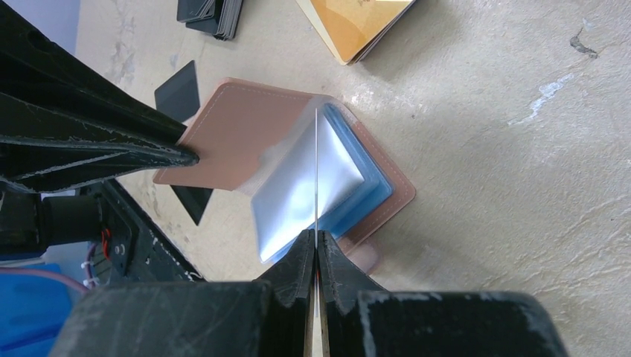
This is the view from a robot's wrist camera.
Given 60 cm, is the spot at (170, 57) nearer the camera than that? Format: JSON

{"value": true}

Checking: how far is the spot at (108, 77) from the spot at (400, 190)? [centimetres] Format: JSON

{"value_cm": 46.4}

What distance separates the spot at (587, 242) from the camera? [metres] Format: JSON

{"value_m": 0.133}

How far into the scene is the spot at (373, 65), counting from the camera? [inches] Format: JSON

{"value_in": 7.6}

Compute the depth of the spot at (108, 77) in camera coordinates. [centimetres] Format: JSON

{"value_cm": 45.2}

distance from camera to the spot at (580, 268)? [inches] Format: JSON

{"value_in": 5.3}

